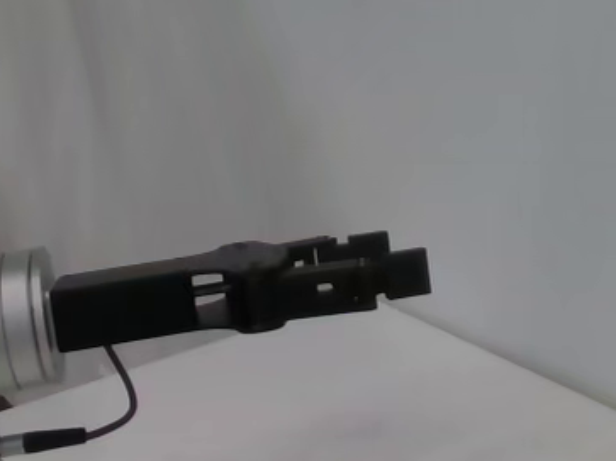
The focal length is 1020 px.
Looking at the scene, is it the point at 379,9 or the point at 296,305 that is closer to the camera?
the point at 296,305

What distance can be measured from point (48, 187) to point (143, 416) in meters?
0.883

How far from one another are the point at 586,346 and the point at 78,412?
356 millimetres

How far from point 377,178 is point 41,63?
760 mm

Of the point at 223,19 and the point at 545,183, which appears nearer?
the point at 545,183

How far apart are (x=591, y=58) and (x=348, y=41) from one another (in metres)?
0.250

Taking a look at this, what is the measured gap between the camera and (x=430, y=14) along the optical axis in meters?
0.724

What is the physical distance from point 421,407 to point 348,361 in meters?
0.096

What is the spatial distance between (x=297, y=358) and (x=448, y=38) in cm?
27.0

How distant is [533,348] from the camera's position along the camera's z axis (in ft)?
2.396

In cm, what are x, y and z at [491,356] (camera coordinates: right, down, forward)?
(13.4, 9.3, 76.2)

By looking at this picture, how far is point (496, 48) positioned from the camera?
67.7 centimetres

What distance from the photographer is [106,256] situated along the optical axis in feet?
4.631

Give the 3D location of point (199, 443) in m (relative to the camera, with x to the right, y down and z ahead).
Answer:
(-0.072, 0.142, 0.693)

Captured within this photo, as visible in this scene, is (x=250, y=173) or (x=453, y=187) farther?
(x=250, y=173)

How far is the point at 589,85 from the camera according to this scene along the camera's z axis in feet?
2.029

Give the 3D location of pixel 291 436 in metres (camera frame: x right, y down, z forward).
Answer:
(-0.011, 0.136, 0.687)

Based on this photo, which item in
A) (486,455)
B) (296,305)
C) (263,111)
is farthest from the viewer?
(263,111)

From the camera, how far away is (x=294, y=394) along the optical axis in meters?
0.742

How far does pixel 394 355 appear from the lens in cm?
78.5

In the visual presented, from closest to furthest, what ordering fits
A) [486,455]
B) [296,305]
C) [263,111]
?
[296,305]
[486,455]
[263,111]

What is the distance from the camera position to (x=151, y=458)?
2.243 feet

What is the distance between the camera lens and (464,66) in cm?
70.9
